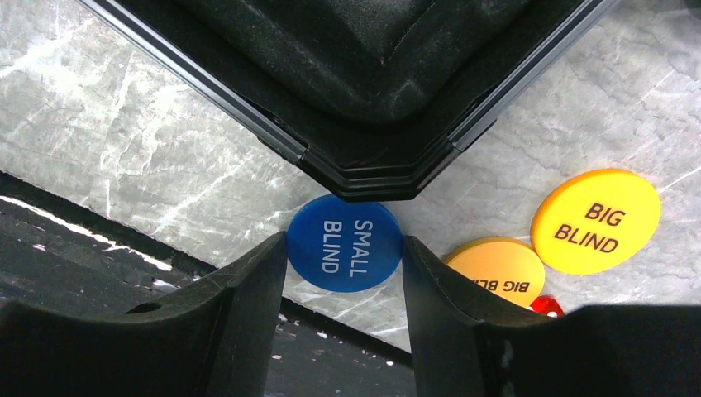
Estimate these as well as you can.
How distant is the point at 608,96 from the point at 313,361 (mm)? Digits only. 176
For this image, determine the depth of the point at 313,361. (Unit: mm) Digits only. 189
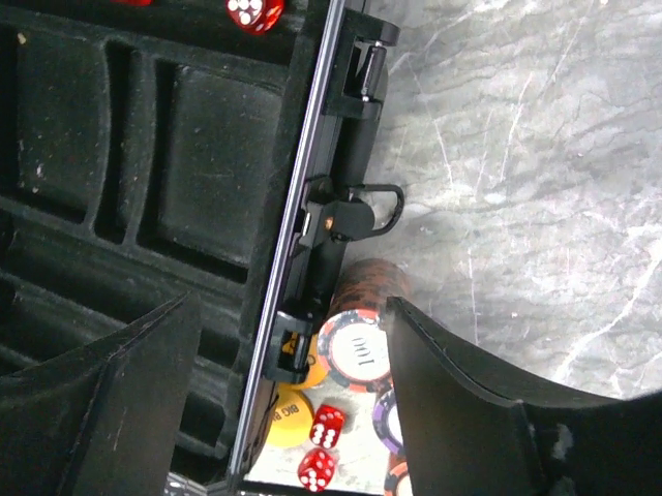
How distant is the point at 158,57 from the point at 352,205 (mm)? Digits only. 112
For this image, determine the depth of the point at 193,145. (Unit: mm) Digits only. 224
